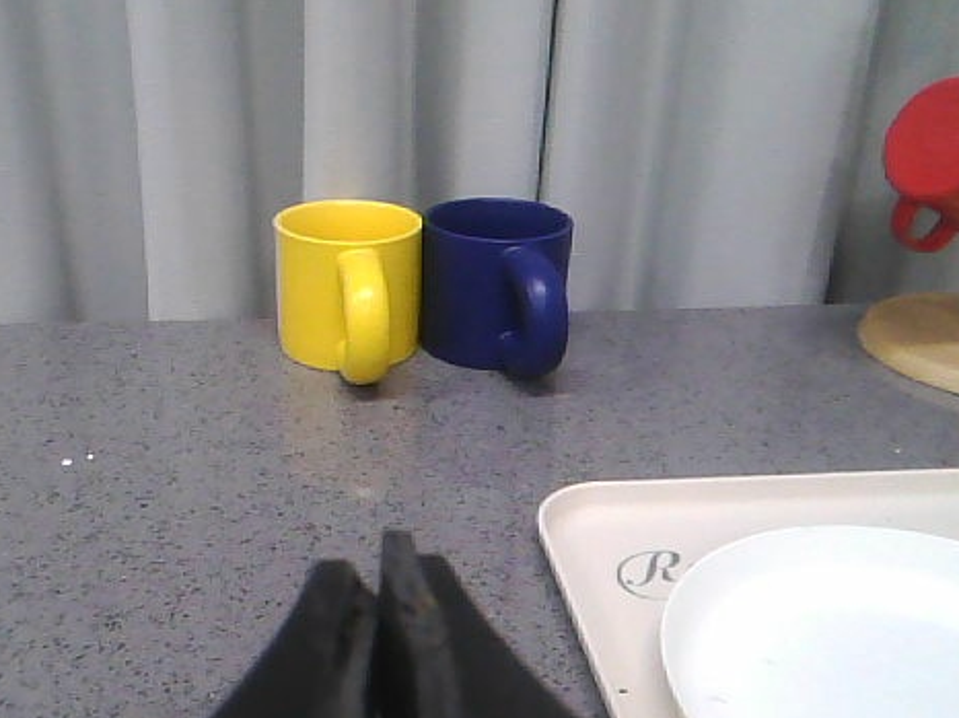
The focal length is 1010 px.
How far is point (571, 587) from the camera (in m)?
0.411
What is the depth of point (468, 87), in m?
0.622
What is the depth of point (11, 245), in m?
0.654
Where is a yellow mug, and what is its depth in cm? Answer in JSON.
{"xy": [346, 254], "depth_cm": 56.5}
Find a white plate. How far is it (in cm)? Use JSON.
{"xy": [850, 661], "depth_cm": 37.2}
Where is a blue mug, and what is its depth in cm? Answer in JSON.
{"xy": [492, 249], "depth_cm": 56.8}
